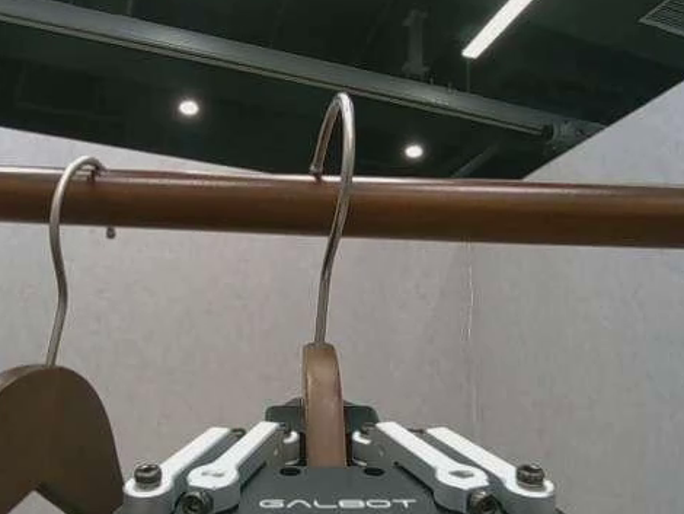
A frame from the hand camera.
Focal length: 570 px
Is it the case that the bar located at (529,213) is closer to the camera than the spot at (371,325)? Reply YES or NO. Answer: YES.
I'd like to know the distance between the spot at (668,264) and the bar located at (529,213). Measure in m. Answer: I get 1.38 m.
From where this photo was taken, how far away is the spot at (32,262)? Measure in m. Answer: About 1.73 m.
